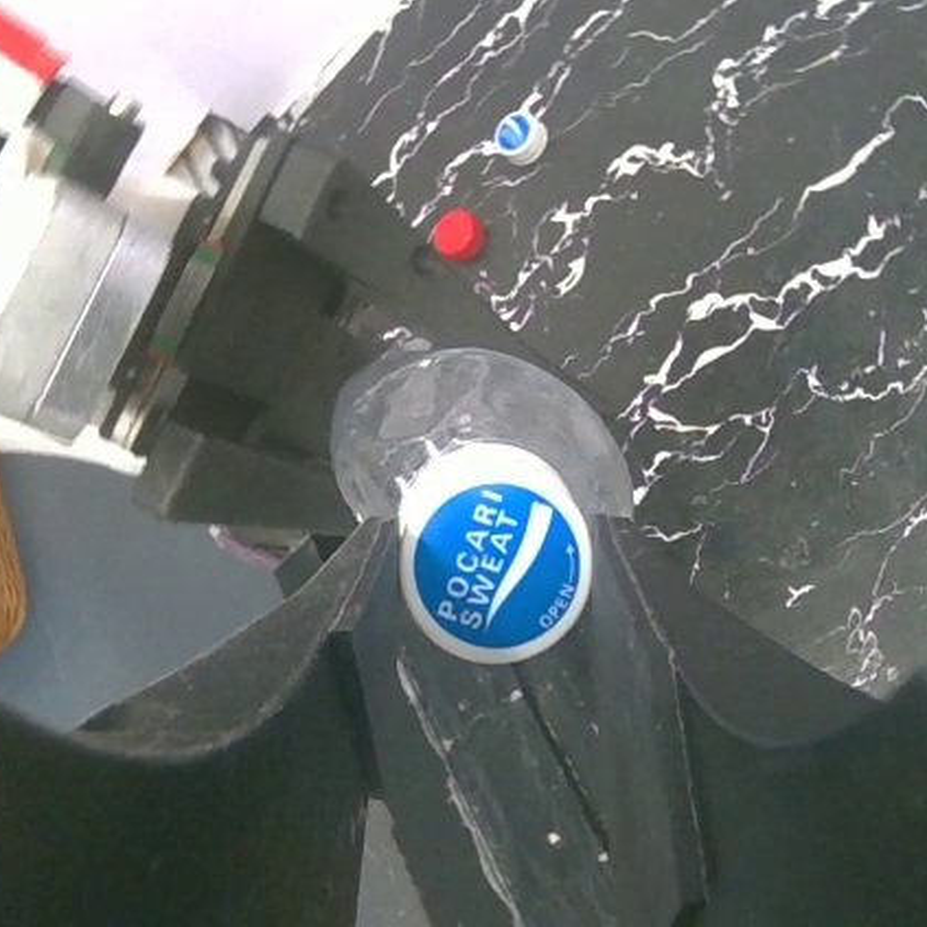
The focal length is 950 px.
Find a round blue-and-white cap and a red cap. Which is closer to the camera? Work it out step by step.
Round blue-and-white cap: at (494, 527), depth ≈ 13.2 cm
Red cap: at (454, 224), depth ≈ 61.2 cm
Depths: 13.2 < 61.2
Closer to the camera: round blue-and-white cap
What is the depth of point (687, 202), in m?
0.54
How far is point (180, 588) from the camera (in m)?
0.70
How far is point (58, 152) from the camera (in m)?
0.16
